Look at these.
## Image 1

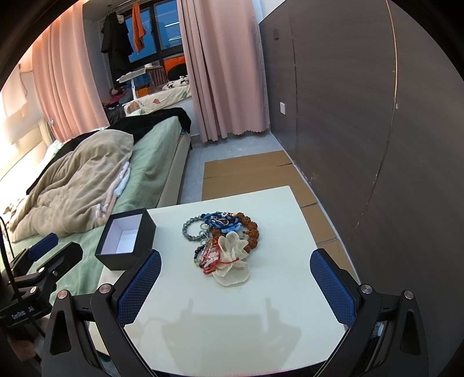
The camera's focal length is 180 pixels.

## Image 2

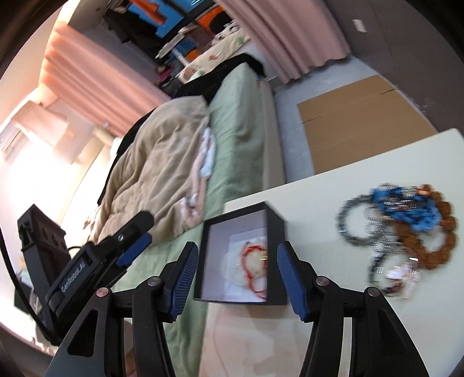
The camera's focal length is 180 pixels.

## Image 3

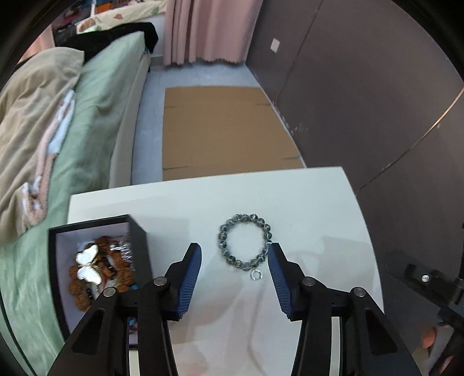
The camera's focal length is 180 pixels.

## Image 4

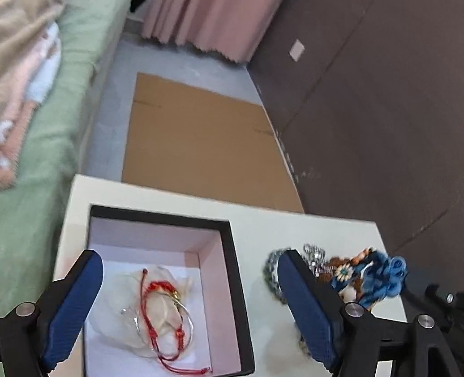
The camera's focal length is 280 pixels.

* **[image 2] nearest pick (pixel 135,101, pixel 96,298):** pixel 96,298
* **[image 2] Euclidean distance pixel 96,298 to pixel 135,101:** 207.0 cm
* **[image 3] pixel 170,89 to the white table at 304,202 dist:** 114.1 cm
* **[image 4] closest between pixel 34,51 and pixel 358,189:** pixel 34,51
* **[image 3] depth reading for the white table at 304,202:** 23.3 cm
